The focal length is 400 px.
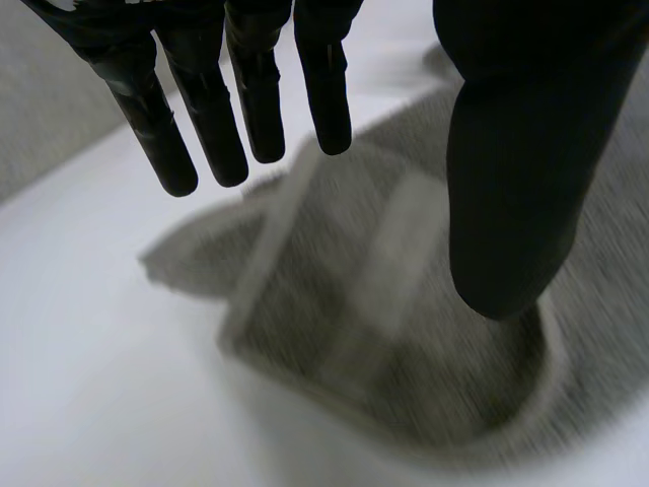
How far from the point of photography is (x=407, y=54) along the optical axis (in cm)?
53.8

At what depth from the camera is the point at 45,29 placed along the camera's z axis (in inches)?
23.57

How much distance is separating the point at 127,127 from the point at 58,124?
10.3cm

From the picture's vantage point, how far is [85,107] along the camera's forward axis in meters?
0.661

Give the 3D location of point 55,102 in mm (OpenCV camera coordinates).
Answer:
(-434, -231, 633)

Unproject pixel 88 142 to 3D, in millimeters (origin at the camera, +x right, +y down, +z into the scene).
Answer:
(-407, -180, 679)

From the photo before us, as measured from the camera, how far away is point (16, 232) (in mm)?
505

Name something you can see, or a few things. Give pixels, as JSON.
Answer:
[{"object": "paler striped band", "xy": [390, 269]}]

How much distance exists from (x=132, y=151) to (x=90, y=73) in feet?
0.649

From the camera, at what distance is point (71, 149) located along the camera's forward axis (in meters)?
0.667

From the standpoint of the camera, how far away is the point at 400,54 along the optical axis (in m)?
0.545

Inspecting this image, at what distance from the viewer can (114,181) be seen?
1.706ft

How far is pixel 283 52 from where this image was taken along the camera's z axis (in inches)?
26.79
